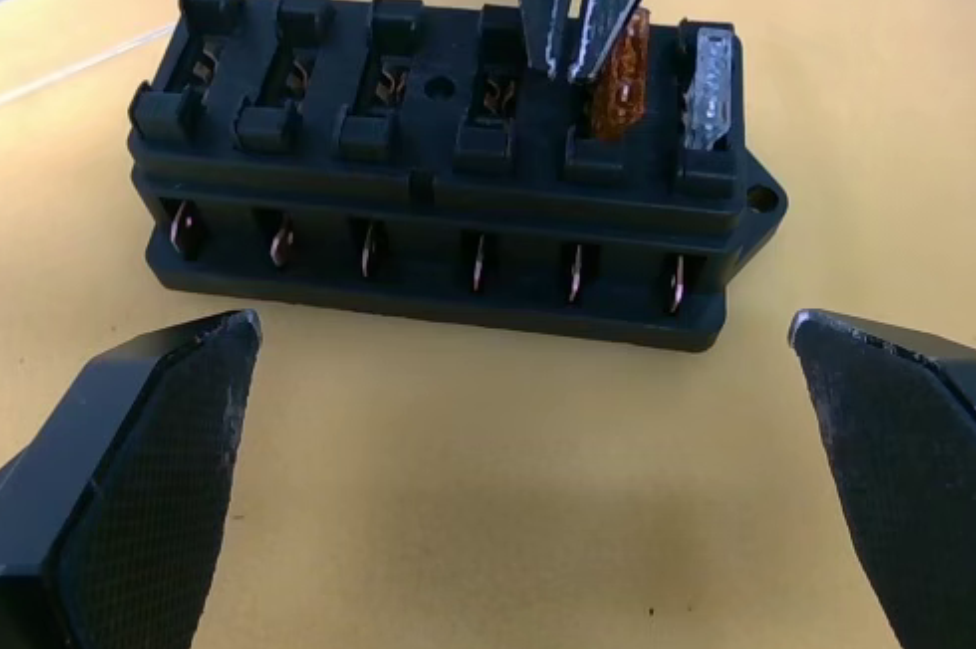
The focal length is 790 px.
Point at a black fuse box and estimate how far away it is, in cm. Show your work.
Location: (353, 156)
Edge pixels: (132, 119), (785, 198)
Apparent size = sqrt((785 - 132)^2 + (198 - 119)^2) = 658 px
Physical size: about 10.3 cm
Distance = focal length * physical size / apparent size = 790 * 10.3 / 658 = 12.4 cm
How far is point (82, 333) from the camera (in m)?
0.133
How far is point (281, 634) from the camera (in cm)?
10.7
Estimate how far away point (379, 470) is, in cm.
11.8
